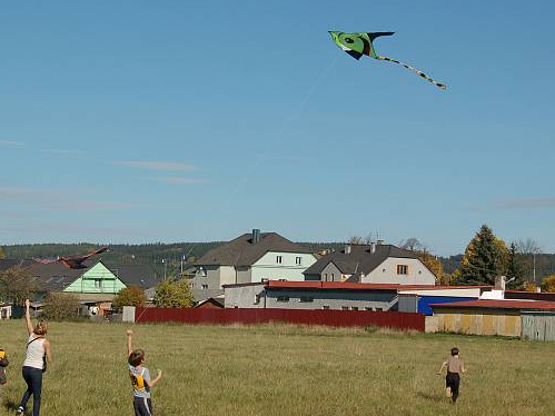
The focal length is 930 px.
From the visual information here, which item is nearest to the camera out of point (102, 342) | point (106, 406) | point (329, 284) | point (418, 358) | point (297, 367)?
point (106, 406)

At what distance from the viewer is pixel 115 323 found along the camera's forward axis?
71553 millimetres

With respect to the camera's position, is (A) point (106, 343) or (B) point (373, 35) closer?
(B) point (373, 35)

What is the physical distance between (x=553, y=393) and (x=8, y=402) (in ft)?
45.5

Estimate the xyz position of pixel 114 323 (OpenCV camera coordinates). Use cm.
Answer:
(-1250, 880, 7162)

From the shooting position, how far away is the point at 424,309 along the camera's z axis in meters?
73.6

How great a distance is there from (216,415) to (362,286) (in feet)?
195

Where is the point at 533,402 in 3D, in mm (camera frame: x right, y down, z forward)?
(6156, 4670, 22627)

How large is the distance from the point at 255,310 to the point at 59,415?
164 feet

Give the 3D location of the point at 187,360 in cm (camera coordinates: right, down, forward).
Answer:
(-301, 512, 3138)

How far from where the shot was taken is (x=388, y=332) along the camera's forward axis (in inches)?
2365

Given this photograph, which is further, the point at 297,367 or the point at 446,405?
the point at 297,367

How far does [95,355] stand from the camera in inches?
1295

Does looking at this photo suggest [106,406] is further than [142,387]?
Yes

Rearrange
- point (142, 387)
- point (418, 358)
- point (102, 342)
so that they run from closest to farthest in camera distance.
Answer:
1. point (142, 387)
2. point (418, 358)
3. point (102, 342)

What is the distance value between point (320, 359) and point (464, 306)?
31.0 meters

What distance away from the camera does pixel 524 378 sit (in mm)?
28490

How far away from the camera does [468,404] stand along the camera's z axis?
2182 centimetres

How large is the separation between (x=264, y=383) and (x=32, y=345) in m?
9.08

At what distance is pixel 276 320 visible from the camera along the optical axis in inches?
2639

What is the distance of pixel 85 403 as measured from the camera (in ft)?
64.4

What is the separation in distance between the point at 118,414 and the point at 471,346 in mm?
31365

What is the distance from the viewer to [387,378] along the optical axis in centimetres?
2692
